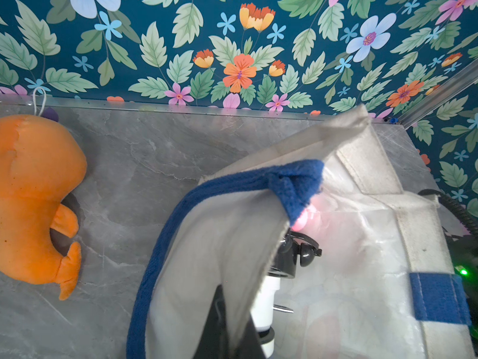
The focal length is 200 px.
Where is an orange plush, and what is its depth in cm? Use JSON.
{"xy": [18, 186], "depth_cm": 23.4}
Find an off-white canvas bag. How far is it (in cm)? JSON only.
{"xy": [374, 161], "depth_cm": 21.1}
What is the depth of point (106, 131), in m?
0.373
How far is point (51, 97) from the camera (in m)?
0.380
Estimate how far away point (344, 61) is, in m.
0.444
